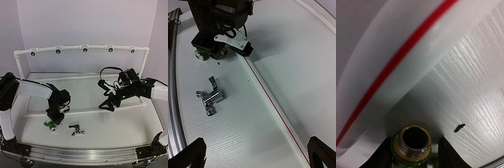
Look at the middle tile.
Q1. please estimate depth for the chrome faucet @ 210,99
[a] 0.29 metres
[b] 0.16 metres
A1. [a]

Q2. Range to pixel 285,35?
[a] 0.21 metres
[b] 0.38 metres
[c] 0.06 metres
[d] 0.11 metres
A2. [b]

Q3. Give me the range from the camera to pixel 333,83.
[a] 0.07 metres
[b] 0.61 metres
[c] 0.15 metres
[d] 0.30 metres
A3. [d]

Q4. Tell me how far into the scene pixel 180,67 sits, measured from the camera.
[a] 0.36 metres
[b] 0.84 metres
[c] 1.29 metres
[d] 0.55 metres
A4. [a]

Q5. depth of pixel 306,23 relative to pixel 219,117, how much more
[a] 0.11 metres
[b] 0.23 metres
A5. [a]

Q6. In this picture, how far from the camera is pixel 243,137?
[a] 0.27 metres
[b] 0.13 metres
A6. [a]

